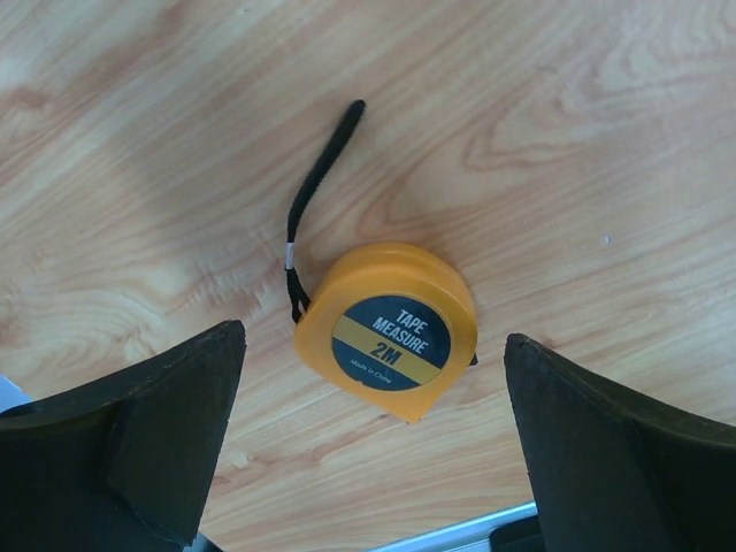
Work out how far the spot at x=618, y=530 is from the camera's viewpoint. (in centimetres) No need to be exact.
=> 8
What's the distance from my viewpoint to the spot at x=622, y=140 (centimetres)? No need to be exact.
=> 14
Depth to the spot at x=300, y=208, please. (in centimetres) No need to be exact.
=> 15
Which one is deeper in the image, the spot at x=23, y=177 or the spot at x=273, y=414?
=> spot at x=273, y=414
